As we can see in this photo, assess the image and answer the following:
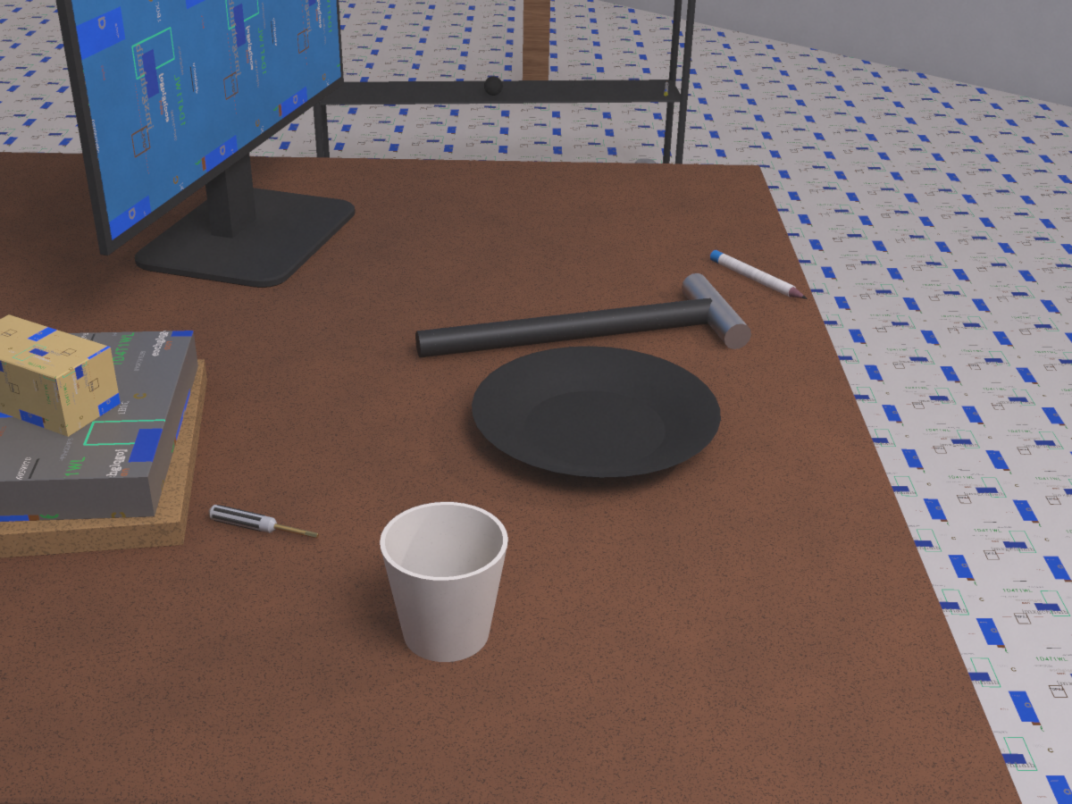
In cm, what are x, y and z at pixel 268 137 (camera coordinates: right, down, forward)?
(-29.0, -28.7, 138.0)

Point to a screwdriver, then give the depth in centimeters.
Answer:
(252, 521), 93.5 centimeters

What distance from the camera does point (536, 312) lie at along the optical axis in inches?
49.13

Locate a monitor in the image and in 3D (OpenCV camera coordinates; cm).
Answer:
(201, 125), at (-32.5, -26.9, 123.9)

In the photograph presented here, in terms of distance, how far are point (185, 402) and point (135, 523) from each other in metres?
0.156

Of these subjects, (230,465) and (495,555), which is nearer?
(495,555)

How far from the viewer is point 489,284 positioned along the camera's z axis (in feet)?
4.259

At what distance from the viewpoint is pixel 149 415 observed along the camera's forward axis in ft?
3.167

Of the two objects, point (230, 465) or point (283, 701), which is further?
point (230, 465)

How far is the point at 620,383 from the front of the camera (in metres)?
1.117

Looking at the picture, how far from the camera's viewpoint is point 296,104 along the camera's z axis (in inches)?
56.33

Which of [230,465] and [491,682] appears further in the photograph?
[230,465]

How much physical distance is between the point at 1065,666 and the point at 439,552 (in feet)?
4.178

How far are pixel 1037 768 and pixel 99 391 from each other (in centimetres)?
127.8

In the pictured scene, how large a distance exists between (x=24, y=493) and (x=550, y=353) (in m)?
0.453

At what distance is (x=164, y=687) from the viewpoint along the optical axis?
80.2cm

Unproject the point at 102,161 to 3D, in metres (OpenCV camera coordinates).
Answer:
(-0.371, -0.206, 1.090)

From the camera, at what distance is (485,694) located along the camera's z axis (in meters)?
0.802

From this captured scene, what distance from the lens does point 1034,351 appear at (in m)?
2.585
